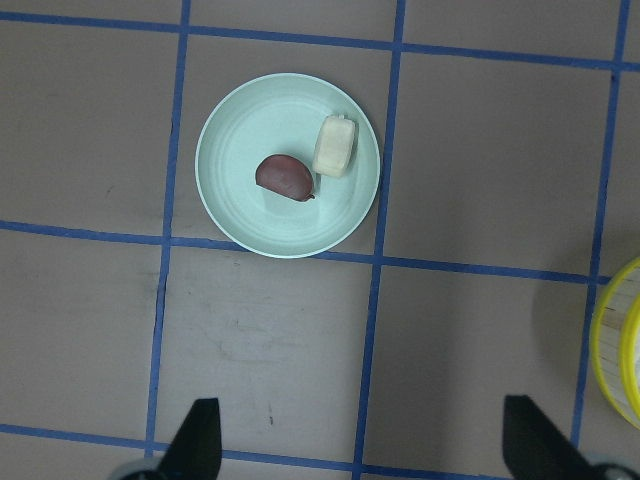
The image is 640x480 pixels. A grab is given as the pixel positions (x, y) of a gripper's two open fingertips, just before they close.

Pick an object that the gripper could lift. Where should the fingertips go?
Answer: [[276, 204], [298, 151]]

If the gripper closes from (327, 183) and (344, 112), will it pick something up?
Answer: Yes

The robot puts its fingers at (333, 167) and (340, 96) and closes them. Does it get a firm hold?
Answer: No

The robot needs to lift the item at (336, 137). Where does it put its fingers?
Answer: [[307, 141], [360, 154]]

